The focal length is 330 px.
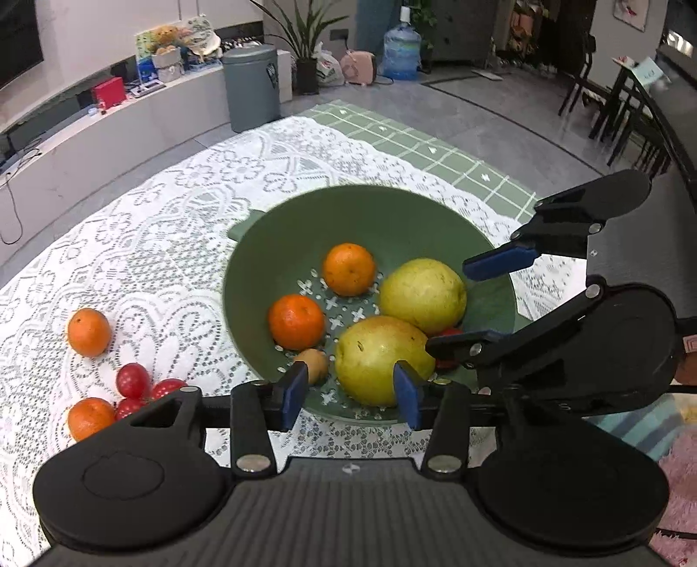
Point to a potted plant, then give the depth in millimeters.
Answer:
[305, 52], 1474 millimeters

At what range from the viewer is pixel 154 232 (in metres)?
0.336

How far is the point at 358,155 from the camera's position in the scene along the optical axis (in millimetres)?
445

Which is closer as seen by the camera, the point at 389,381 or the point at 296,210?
the point at 389,381

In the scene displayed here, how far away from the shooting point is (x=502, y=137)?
147.3 centimetres

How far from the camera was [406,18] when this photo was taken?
1637mm

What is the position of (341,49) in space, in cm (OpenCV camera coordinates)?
(-6.0, -168.8, 180.7)

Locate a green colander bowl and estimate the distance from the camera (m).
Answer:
[279, 244], 0.251 m

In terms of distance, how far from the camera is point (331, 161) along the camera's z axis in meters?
0.431

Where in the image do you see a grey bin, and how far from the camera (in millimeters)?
(252, 87), 1150 millimeters

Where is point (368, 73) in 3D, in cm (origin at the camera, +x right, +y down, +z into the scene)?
(11.4, -138.3, 173.0)

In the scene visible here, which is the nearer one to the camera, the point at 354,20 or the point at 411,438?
the point at 411,438

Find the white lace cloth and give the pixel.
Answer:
(183, 210)

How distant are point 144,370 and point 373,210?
23.6 centimetres

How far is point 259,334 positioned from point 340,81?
2.017 metres

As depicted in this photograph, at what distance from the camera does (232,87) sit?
45.62 inches

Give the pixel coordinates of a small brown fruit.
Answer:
(315,364)

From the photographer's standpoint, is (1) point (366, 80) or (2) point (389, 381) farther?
(1) point (366, 80)

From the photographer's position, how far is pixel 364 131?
0.498 meters

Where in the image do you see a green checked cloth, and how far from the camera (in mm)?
(436, 148), 475 mm

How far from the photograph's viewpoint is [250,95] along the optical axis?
3.875 feet

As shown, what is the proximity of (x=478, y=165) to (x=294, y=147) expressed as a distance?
0.933 ft

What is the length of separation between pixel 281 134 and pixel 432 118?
1.346 meters
